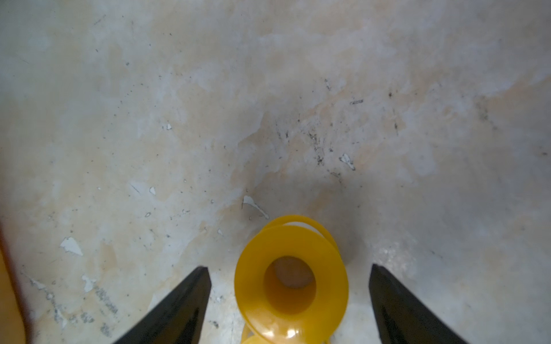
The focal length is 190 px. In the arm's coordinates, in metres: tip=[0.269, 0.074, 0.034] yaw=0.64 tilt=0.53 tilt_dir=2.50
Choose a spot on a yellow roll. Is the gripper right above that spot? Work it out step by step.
Yellow roll: pixel (287, 314)
Where the gripper would land: (290, 255)
Offset right in the picture ~ 0.002 m
Offset up in the picture ~ -0.017 m
Picture right, in the arm's axes = (cos(yaw), sin(yaw)) = (cos(0.64), sin(0.64)) = (0.802, 0.597)
Picture up, in the arm's axes = (-sin(yaw), cos(yaw)) = (-0.597, 0.802)
Move = offset right * picture right + offset up * picture up = 0.002 * (0.802, 0.597) + (-0.017) * (-0.597, 0.802) = (0.012, -0.012) m
New position = tip + move = (0.269, 0.074) + (0.012, -0.012) = (0.281, 0.062) m
Length of the move = sqrt(0.012**2 + (-0.012)**2) = 0.017 m
Lined up (within 0.02 m)? 0.017 < 0.02, so yes
